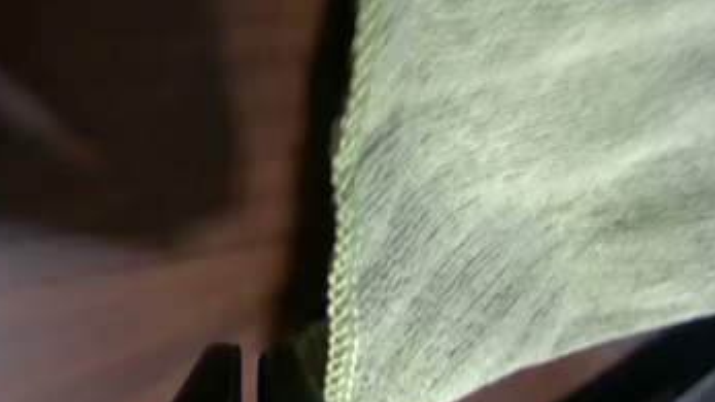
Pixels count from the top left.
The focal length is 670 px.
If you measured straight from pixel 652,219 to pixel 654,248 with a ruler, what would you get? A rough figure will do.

About 10 millimetres

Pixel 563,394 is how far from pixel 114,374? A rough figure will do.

About 280 millimetres

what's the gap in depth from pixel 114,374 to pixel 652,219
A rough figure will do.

About 87 millimetres

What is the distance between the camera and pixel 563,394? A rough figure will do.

About 349 millimetres

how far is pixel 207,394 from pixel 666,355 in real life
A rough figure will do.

About 410 millimetres

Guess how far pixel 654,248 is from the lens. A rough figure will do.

About 206 millimetres

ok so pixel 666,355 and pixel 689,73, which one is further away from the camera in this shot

Pixel 666,355

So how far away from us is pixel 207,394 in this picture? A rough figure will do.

About 76 millimetres

